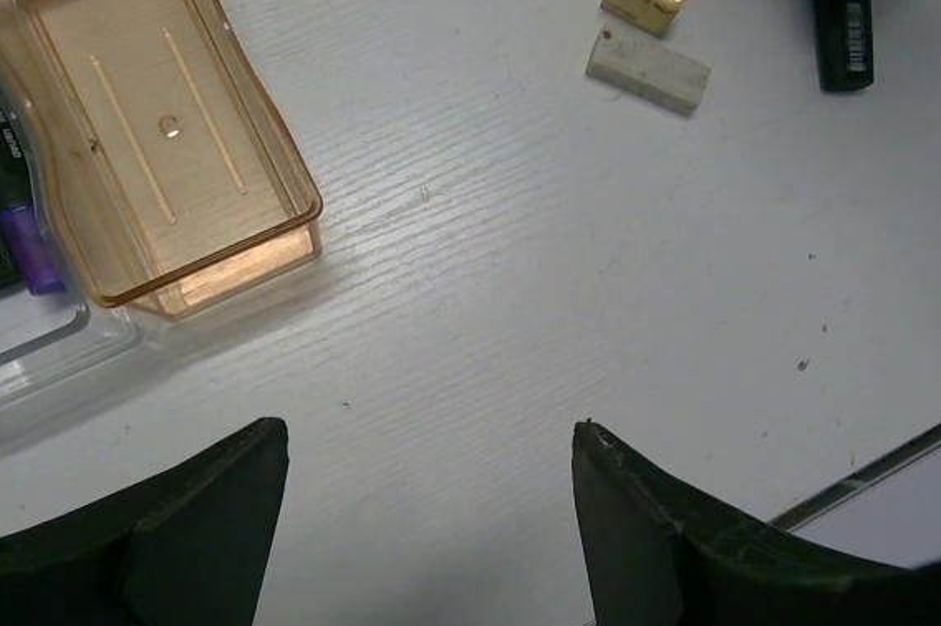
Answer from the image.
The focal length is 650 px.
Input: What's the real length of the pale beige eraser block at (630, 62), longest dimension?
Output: 5.4 cm
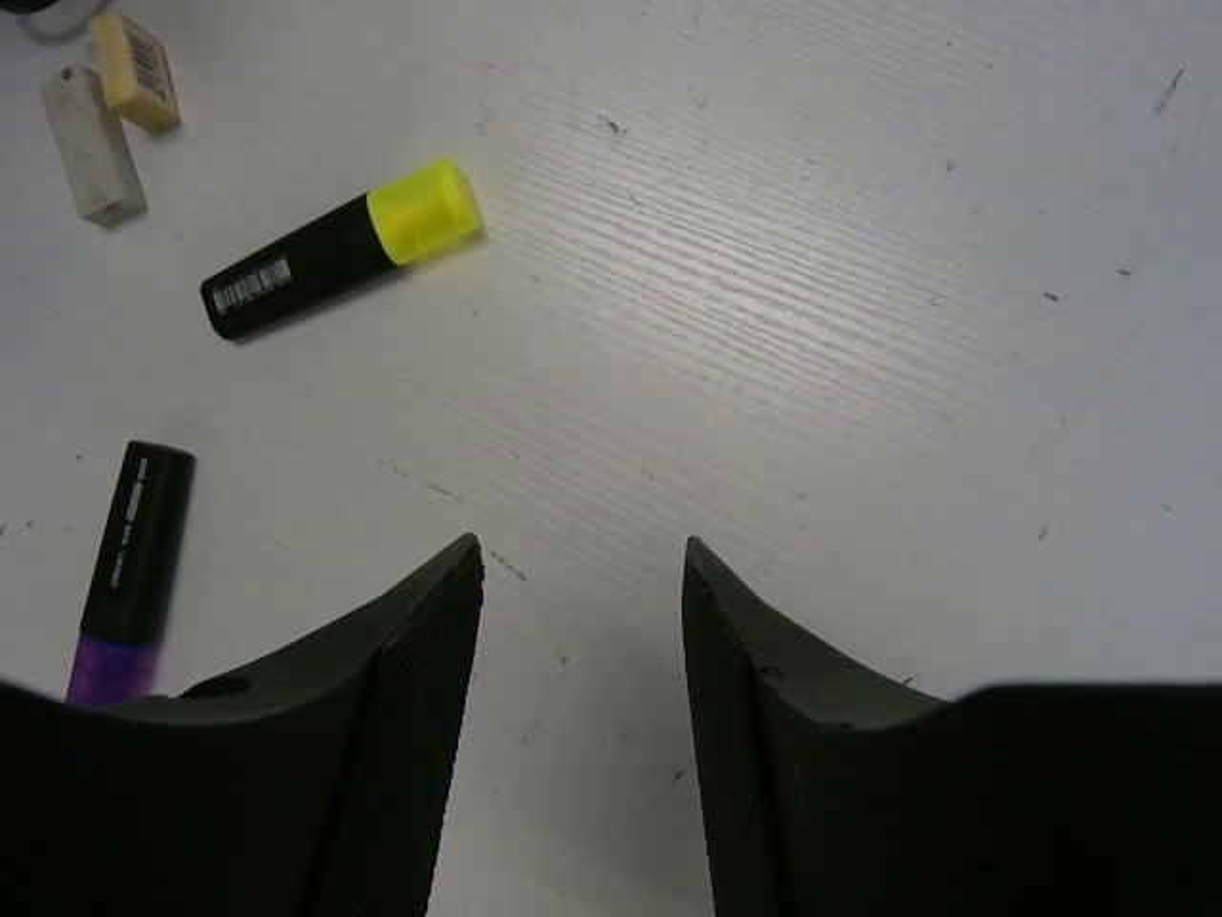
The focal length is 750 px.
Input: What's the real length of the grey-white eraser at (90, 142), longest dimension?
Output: 5.7 cm
